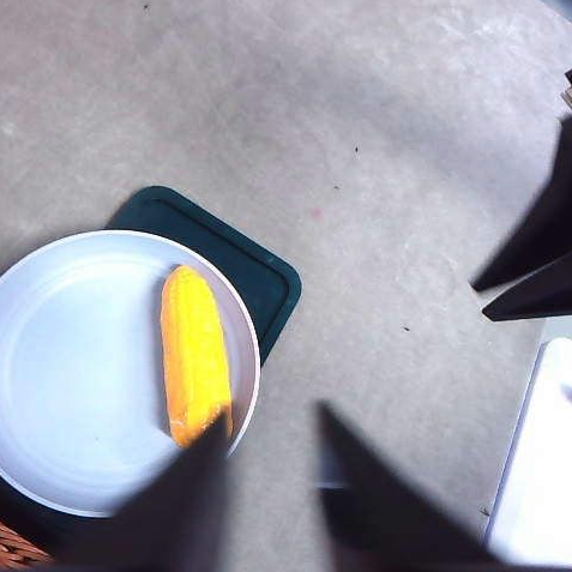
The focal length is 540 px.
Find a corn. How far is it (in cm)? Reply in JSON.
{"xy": [198, 391], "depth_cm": 37.9}
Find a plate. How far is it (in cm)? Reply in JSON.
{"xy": [62, 385], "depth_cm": 39.7}
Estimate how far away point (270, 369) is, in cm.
44.9
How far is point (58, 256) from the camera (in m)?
0.404
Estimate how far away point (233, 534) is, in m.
0.395
